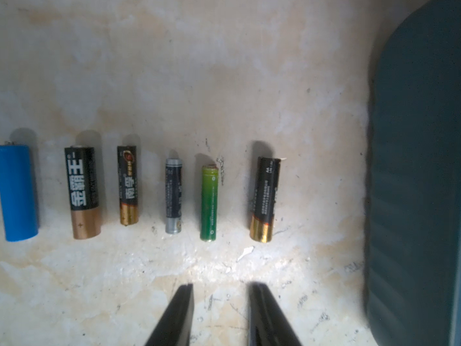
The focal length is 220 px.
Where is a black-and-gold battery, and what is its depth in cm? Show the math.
Position in the image: (264, 200)
Edge pixels: (259, 241), (269, 157)
Apparent span = sqrt((269 - 259)^2 + (241 - 157)^2) = 85 px
Actual span: about 4.8 cm
Distance = focal length * actual span / apparent span = 220 * 4.8 / 85 = 12.4 cm
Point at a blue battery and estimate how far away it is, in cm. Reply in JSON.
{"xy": [15, 193], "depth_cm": 11.6}
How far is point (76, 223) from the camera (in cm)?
12.0
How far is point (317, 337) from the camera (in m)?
0.161
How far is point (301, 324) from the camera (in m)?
0.158
